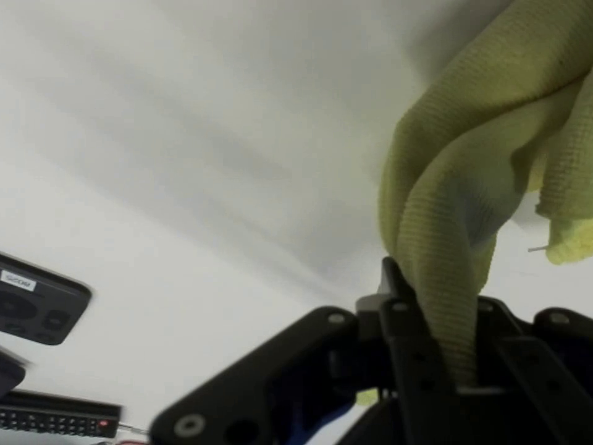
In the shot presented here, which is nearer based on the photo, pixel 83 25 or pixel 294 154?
pixel 83 25

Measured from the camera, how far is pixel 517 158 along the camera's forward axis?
150 mm

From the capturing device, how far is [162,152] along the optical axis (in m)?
0.228

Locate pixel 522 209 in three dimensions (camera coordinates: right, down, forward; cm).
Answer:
(12.1, -0.7, 23.3)

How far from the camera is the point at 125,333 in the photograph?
361 mm

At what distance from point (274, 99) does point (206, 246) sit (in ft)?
0.375

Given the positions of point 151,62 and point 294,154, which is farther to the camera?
point 294,154

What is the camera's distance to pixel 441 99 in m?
0.154

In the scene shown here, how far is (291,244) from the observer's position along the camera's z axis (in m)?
0.272

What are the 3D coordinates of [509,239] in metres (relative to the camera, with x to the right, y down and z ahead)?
(0.123, 0.010, 0.252)

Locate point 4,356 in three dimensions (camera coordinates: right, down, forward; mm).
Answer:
(-234, 108, 385)

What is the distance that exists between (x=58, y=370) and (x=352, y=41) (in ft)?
1.247

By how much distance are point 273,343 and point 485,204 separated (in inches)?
3.36

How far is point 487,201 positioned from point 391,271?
3.9cm

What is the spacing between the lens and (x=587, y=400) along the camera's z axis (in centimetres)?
8.0

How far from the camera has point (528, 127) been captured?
0.148 m

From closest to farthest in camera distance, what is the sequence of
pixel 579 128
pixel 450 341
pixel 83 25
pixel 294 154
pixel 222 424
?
1. pixel 222 424
2. pixel 450 341
3. pixel 579 128
4. pixel 83 25
5. pixel 294 154

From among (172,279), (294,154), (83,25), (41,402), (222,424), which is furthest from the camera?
(41,402)

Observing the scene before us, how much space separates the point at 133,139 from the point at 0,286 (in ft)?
0.529

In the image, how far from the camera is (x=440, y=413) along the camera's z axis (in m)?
0.077

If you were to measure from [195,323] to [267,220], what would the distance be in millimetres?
130

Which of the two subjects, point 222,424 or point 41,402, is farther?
point 41,402

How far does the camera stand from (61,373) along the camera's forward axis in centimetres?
41.5
